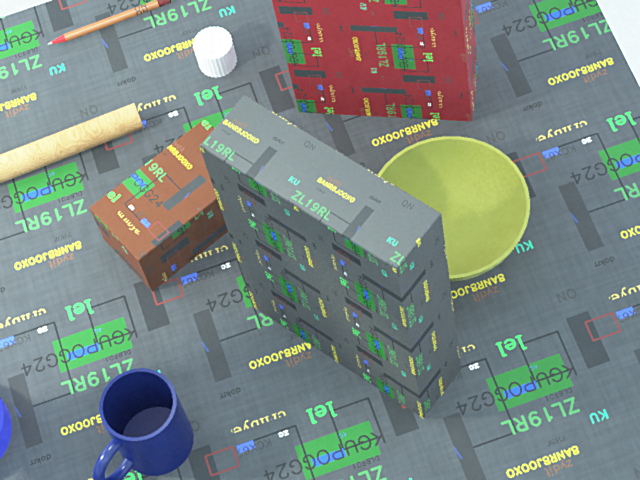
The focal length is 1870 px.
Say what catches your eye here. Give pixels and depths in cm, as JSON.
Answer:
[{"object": "pen", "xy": [111, 20], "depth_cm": 183.1}, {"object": "mug", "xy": [140, 416], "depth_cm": 163.1}]

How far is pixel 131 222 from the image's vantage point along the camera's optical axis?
1656mm

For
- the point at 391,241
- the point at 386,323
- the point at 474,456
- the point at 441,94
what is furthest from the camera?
the point at 441,94

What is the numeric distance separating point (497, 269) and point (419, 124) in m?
0.169

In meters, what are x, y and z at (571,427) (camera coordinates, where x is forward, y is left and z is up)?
(1.584, -0.213, -0.159)

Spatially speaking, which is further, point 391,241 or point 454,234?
point 454,234

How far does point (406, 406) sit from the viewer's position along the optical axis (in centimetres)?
160.7

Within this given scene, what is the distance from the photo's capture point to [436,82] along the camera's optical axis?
1.684 meters

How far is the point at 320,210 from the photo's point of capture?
54.54 inches

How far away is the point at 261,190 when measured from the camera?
1.412 m

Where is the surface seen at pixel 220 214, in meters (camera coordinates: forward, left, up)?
(1.680, 0.089, 0.023)

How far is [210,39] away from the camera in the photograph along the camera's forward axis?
5.827ft

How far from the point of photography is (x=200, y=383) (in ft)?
5.393

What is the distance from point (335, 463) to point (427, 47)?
1.214 ft

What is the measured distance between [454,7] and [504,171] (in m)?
0.170

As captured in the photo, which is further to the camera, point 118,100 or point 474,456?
point 118,100

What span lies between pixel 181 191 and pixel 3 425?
0.257 metres

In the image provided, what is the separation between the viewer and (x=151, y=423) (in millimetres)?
1627
